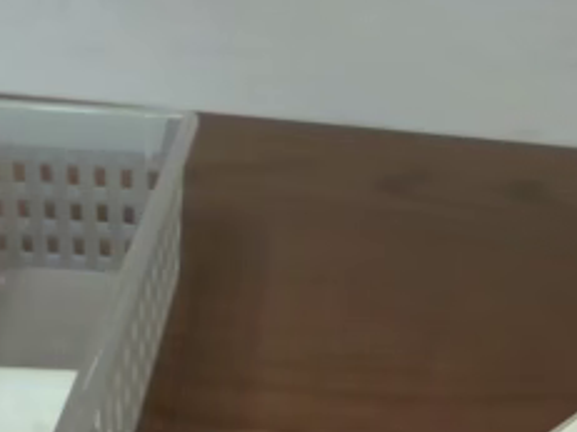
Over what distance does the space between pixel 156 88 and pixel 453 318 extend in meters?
0.323

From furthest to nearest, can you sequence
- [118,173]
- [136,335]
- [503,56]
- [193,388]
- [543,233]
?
[503,56] → [543,233] → [118,173] → [193,388] → [136,335]

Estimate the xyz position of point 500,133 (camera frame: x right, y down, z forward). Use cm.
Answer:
(16.3, -6.3, 61.4)

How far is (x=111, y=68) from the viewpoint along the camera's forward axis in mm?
627

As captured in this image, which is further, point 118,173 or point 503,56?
point 503,56

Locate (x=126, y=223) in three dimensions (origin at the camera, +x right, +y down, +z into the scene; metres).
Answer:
(-0.082, 0.004, 0.422)

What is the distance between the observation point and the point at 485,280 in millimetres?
447

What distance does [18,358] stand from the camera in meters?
0.373

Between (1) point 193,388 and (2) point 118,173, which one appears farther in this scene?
(2) point 118,173

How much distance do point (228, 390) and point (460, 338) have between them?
120mm

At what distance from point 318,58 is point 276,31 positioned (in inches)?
1.45

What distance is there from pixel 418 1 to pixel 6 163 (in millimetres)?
309

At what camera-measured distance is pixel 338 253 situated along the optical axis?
46.7 cm

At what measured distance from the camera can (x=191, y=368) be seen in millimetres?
375

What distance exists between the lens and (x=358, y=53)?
0.597 meters

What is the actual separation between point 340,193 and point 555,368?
0.641ft

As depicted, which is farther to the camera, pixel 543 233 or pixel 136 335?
pixel 543 233

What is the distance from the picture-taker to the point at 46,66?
2.077ft

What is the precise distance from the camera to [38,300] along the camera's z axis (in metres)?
0.412

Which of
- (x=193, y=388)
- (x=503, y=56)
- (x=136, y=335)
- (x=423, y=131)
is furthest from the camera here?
(x=423, y=131)

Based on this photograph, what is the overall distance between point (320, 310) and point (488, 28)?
0.894 ft

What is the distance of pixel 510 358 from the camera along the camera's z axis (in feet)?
1.272

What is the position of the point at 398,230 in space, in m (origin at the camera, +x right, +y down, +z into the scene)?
(0.067, 0.009, 0.490)
